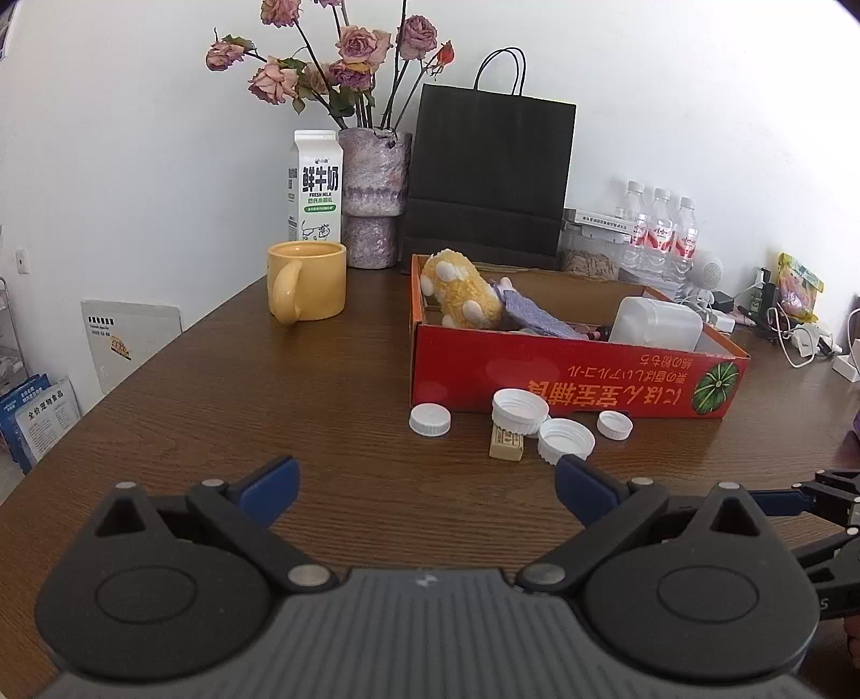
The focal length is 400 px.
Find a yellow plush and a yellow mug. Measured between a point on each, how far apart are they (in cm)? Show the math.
Yellow plush: at (467, 299), depth ≈ 39.6 cm
Yellow mug: at (306, 275), depth ≈ 41.9 cm
Offset across the image ≈ 17.5 cm
Depth offset = 41.9 - 39.6 = 2.3 cm
Distance = √(offset across the image² + depth offset²) = √(17.5² + 2.3²) = 17.7 cm
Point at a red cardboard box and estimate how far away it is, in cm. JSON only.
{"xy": [458, 365], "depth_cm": 28.9}
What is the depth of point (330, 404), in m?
0.30
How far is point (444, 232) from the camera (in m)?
0.64
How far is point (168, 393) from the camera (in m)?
0.29
